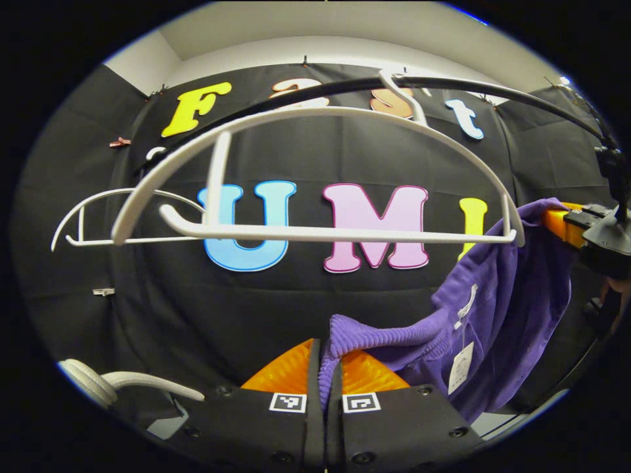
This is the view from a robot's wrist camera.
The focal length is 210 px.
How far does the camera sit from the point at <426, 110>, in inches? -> 24.0 inches.
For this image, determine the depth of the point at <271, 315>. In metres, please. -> 0.528 metres.
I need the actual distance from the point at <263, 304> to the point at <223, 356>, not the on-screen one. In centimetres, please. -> 28.3 centimetres.
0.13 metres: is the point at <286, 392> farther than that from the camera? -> No.
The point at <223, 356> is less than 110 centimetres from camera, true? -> Yes.
